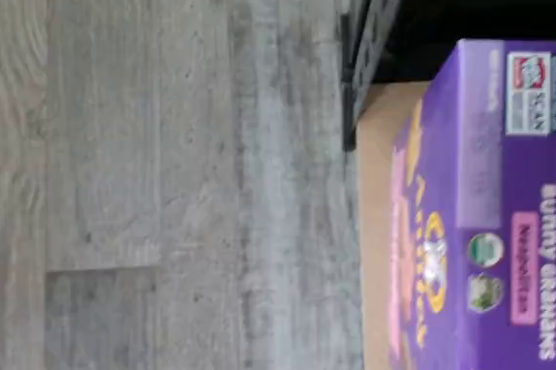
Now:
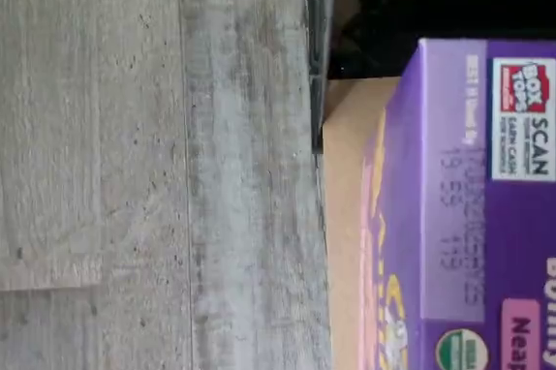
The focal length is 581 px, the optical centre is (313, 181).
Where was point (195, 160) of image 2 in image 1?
[241, 156]
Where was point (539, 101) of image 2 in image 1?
[538, 81]
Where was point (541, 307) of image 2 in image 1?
[539, 217]
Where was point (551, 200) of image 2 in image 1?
[546, 147]
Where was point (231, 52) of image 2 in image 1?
[272, 64]
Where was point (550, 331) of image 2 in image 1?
[544, 234]
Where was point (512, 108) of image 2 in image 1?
[520, 86]
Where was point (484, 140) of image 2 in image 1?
[501, 108]
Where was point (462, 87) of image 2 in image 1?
[487, 72]
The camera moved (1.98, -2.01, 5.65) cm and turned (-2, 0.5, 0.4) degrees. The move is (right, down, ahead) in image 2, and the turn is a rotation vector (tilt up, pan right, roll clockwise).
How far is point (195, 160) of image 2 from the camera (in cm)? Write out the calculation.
In image 1: (241, 156)
Lens distortion: small
Corrected for the turn = (241, 156) rotated by (2, -0.5, -0.4) degrees = (235, 136)
Disparity in x = 235 - 195 = 40 px
Pixels from centre = 235 - 313 = -78 px
Depth = (focal length × move right - pixels from centre × move ahead) / disparity = (581 × 1.98 - (-78) × 5.65) / 40 = (1150.38 - (-440.7)) / 40 = 1591.08 / 40 = 39.8 cm
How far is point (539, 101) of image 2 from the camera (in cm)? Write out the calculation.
In image 1: (538, 81)
Lens distortion: small
Corrected for the turn = (538, 81) rotated by (2, -0.5, -0.4) degrees = (533, 59)
Disparity in y = 59 - 101 = -42 px
Pixels from centre = 59 - 181 = -122 px
Depth = (focal length × move down - pixels from centre × move ahead) / disparity = (581 × (-2.01) - (-122) × 5.65) / (-42) = (-1167.81 - (-689.3)) / (-42) = -478.51 / (-42) = 11.4 cm
